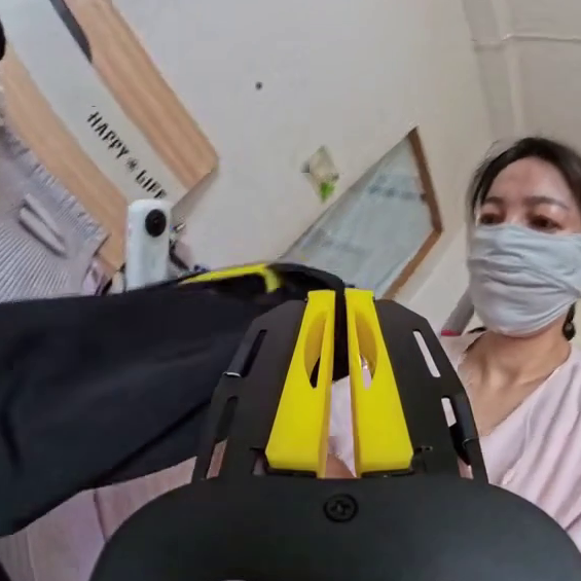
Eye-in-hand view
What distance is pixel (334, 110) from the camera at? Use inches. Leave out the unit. 56.4
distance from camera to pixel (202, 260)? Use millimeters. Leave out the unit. 1391
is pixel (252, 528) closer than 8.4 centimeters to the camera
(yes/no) Yes.
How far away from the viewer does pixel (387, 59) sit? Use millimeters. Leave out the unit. 1413
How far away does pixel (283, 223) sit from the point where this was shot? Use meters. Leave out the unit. 1.592
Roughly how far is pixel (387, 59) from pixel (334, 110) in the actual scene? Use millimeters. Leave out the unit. 575
